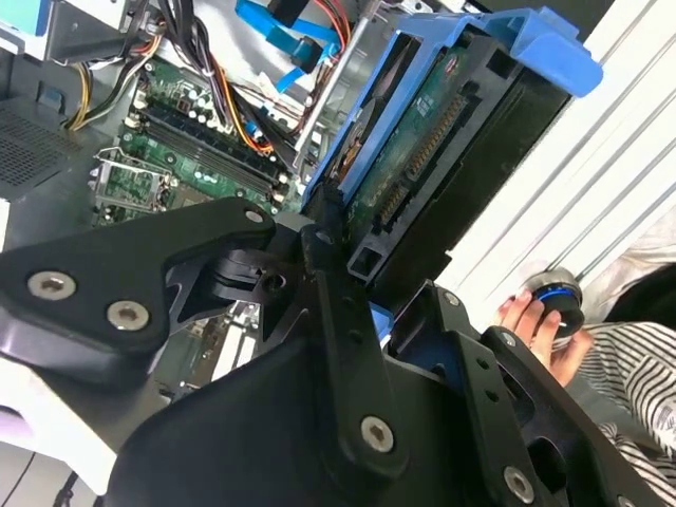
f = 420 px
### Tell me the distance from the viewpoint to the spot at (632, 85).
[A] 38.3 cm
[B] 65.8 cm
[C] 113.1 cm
[A] 38.3 cm

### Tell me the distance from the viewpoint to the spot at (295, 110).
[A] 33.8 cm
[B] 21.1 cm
[A] 33.8 cm

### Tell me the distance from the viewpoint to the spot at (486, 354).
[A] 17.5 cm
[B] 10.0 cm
[B] 10.0 cm

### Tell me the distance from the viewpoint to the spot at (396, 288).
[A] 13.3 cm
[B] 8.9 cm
[A] 13.3 cm

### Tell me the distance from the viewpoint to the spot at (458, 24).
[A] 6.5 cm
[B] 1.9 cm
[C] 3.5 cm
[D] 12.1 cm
[D] 12.1 cm

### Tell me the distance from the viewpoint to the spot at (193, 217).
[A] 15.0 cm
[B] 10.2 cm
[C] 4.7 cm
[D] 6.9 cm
[B] 10.2 cm

